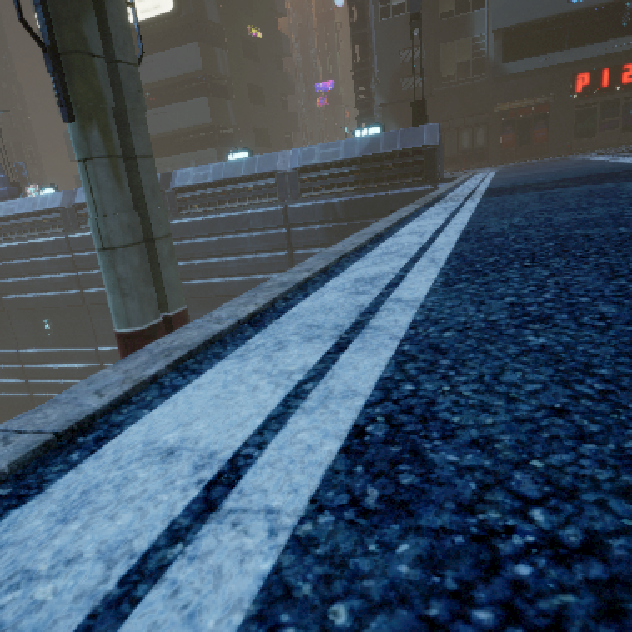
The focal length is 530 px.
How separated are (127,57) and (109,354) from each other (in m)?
19.3

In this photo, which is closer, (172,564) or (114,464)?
(172,564)

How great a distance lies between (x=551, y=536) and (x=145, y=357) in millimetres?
1674

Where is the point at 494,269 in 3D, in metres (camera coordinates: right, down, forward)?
(0.97, -0.24, 3.13)

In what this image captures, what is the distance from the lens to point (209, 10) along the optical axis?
35.8 m

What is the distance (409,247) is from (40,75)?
90782 millimetres

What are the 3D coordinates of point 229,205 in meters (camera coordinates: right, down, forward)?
(-3.97, -4.75, 24.22)

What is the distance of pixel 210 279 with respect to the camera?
82.3 ft

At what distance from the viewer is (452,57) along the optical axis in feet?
103

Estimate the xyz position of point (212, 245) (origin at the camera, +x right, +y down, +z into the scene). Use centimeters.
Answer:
(-481, -305, 2446)

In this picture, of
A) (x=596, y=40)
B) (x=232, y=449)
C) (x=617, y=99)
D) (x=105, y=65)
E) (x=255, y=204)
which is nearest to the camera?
(x=232, y=449)

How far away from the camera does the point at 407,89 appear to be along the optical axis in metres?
30.7

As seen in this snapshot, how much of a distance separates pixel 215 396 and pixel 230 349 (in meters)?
0.63

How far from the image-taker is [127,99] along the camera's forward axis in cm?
1160

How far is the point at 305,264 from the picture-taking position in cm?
415

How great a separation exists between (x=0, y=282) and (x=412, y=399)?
1299 inches

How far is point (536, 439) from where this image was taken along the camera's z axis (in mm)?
1200

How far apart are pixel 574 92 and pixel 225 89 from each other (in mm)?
21495

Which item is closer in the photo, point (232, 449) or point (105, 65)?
point (232, 449)

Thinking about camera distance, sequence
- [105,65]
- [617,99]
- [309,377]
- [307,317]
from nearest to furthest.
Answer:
[309,377] → [307,317] → [105,65] → [617,99]

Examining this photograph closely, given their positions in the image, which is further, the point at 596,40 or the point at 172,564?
the point at 596,40

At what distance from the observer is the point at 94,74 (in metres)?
10.7

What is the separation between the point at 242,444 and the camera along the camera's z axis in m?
1.32
